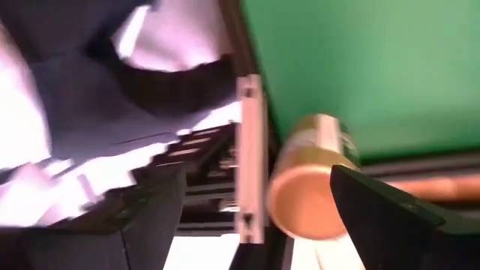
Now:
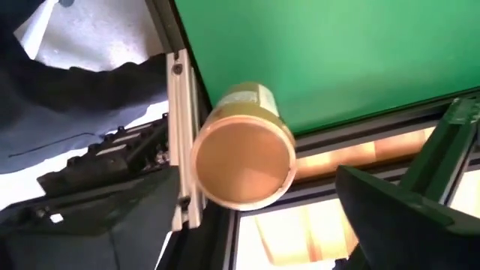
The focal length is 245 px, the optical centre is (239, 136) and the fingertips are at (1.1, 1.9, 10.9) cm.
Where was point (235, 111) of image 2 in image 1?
[302, 157]
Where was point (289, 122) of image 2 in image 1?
[360, 147]
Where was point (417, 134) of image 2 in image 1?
out of view
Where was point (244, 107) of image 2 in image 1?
[309, 153]
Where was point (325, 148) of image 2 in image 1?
[396, 178]
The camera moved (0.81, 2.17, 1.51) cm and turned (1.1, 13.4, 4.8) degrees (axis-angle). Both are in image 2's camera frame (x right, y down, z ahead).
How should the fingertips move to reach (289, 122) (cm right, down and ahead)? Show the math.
In image 1: (360, 147)
Lens distortion: small
Without the rotation = (360, 147) rotated by (-1.1, -13.4, -4.8) degrees = (296, 144)
Disparity in y = 144 - 122 = 22 px
Pixels from centre = 144 - 136 = 8 px
Depth = (focal length · move down - pixels from centre · move ahead) / disparity = (245 · 2.17 - 8 · 1.51) / 22 = (531.65 - 12.08) / 22 = 519.57 / 22 = 23.6 cm
Right of the camera = (x - centre x) · depth / focal length = (289 - 239) · 23.6 / 245 = 4.8 cm
Down from the camera = (y - centre y) · depth / focal length = (122 - 136) · 23.6 / 245 = -1.3 cm
Offset = (right, down, depth) - fingertips = (4.8, -1.3, 23.6) - (1.1, 1.9, 10.9) = (3.7, -3.2, 12.7) cm
Between the fingers? no
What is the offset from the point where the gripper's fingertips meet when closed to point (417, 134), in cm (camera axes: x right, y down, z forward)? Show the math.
In image 1: out of view, so can't triangulate
Depth by eye ≈ 22.1 cm
Right of the camera = (x - centre x) · depth / focal length = (417 - 239) · 22.1 / 245 = 16.1 cm
Down from the camera = (y - centre y) · depth / focal length = (134 - 136) · 22.1 / 245 = -0.2 cm
Offset = (right, down, depth) - fingertips = (16.1, -0.2, 22.1) - (1.1, 1.9, 10.9) = (15.0, -2.1, 11.2) cm
Between the fingers? no
